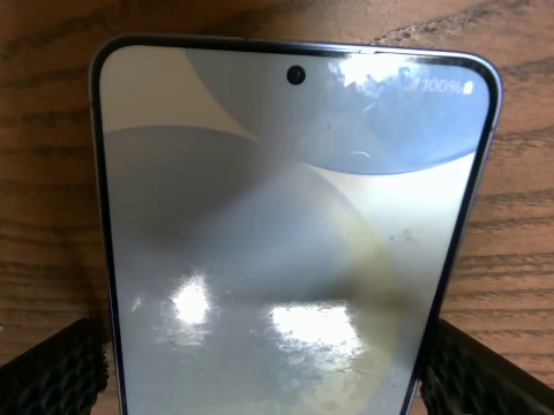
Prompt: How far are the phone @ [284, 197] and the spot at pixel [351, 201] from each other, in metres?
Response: 0.014 m

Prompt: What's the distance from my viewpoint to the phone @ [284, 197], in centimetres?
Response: 7.9 cm

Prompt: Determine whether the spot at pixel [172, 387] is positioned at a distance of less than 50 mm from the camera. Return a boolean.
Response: False

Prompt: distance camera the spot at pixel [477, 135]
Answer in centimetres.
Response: 7.7 cm

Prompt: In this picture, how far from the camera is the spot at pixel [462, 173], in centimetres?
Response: 8.0 cm

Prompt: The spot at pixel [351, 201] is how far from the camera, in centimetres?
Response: 8.0 cm

